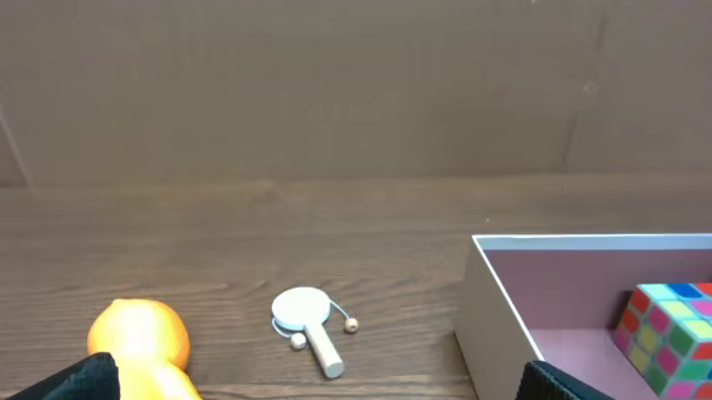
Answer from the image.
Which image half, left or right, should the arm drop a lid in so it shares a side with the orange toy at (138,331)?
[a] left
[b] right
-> a
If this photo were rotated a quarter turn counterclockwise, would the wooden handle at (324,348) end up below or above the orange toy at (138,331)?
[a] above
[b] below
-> a
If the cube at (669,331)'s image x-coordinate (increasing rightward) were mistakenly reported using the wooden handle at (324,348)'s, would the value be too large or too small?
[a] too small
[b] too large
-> a
